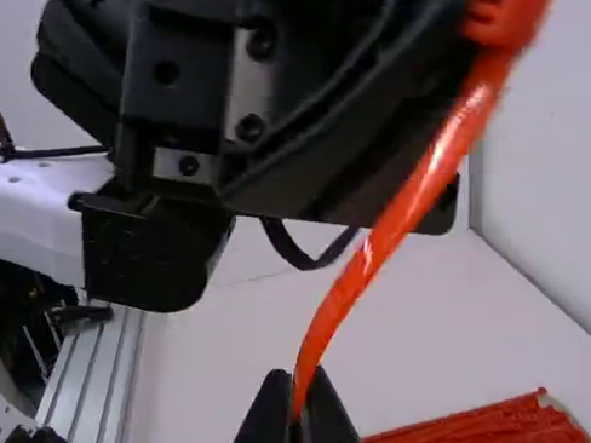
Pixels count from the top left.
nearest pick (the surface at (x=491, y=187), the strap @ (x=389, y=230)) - the strap @ (x=389, y=230)
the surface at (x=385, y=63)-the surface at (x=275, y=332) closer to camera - the surface at (x=385, y=63)
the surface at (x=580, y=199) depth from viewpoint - 67.7 centimetres
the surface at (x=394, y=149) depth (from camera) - 8.9 centimetres
